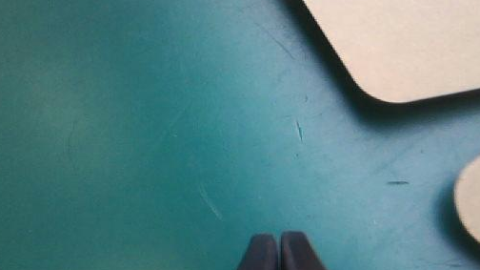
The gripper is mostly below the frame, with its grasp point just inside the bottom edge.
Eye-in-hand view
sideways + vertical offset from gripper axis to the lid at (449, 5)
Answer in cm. 8.7 centimetres right, then 5.3 centimetres up.
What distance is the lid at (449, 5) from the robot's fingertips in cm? 17.5 centimetres.
